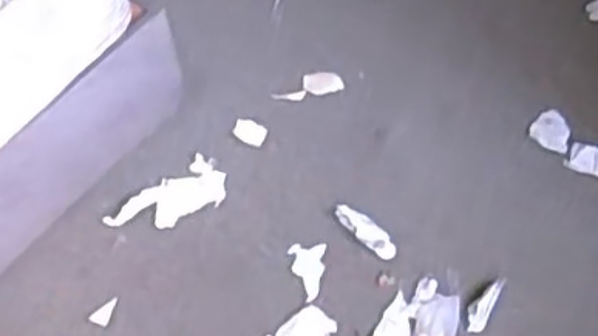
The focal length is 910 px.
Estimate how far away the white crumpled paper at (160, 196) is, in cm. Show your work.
Endpoints: (109, 227), (212, 160)
True size ≈ 20.1 cm
Size in pixels = √((212 - 109)² + (227 - 160)²) = 123 px
Depth = focal length · true size / size in pixels = 910 · 20.1 / 123 = 148.7 cm
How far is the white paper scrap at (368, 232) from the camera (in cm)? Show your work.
Endpoints: (336, 206), (395, 256)
True size ≈ 12.3 cm
Size in pixels = √((395 - 336)² + (256 - 206)²) = 77 px
Depth = focal length · true size / size in pixels = 910 · 12.3 / 77 = 145.4 cm
